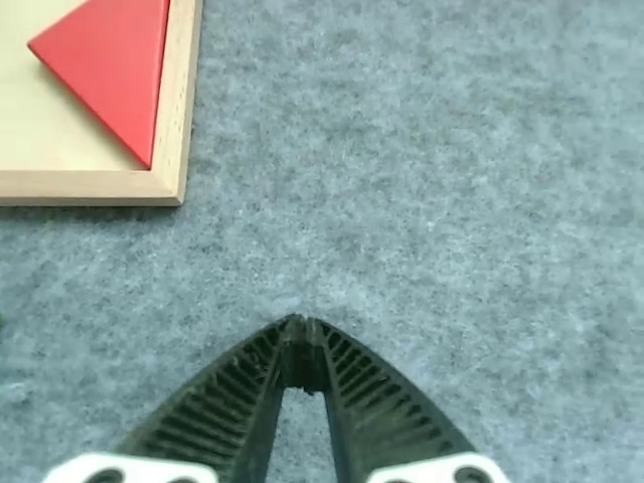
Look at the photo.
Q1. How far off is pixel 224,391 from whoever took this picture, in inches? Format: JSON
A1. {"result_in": 4}

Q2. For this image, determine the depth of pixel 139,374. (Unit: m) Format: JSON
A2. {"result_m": 0.14}

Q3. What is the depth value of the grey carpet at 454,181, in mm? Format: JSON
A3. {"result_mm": 161}

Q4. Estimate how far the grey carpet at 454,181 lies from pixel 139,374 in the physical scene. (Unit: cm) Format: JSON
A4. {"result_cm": 12}

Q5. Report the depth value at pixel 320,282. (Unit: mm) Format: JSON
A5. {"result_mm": 151}

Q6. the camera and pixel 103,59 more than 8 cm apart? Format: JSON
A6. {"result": true}

